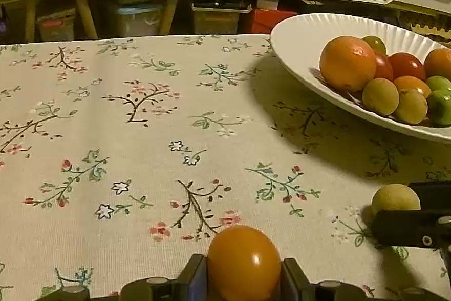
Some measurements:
the orange tomato at <241, 258> measured width (cm) = 3.0
the orange tomato at <241, 258> distance to camera (cm) = 14.0
depth to the orange fruit at <346, 59> (cm) = 24.3
the white fluted paper plate camera distance (cm) = 30.1
